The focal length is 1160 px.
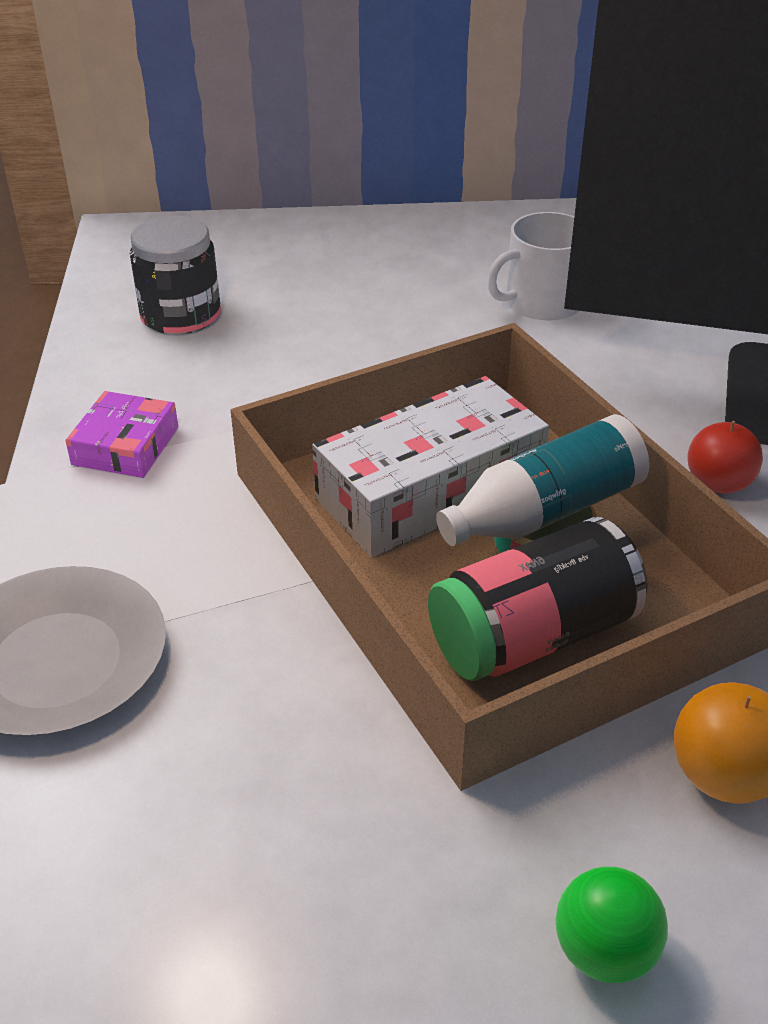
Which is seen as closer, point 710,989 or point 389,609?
point 710,989

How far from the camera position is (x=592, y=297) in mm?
1146

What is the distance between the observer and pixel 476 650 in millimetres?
837

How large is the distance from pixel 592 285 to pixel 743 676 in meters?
0.43

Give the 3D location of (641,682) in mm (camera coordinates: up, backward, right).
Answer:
(-124, -849, 188)

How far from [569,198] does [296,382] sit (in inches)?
20.87

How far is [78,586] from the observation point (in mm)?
950

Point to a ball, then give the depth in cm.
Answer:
(611, 924), 67.2 cm

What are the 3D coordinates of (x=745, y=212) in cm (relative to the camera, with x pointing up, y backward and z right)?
(27.1, -105.3, 32.7)

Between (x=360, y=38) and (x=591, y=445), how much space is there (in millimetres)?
678

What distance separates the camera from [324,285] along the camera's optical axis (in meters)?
1.34

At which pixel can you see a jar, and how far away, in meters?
(175, 274), 1.210 meters

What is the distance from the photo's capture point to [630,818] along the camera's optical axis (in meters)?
0.80

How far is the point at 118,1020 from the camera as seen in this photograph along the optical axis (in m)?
0.69

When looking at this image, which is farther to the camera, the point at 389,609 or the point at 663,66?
the point at 663,66

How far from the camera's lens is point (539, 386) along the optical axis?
3.673 feet

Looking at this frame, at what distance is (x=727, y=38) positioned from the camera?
962mm

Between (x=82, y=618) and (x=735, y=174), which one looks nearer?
(x=82, y=618)

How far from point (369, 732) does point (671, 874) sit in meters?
0.23
